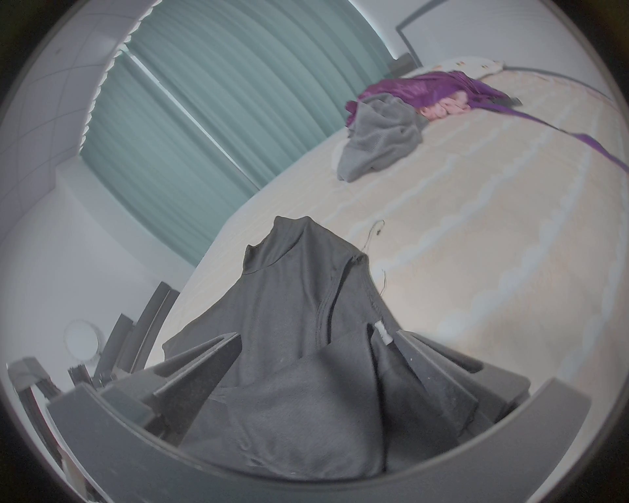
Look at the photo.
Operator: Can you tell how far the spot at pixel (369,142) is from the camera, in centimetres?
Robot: 26.9 centimetres
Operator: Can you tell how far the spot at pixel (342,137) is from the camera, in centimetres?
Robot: 69.7 centimetres
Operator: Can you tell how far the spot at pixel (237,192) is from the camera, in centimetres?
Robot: 158.9 centimetres
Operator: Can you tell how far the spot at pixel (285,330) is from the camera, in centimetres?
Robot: 17.5 centimetres
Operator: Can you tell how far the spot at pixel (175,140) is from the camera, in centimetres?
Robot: 118.2 centimetres
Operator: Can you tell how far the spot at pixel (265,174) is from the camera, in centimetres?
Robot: 140.7 centimetres
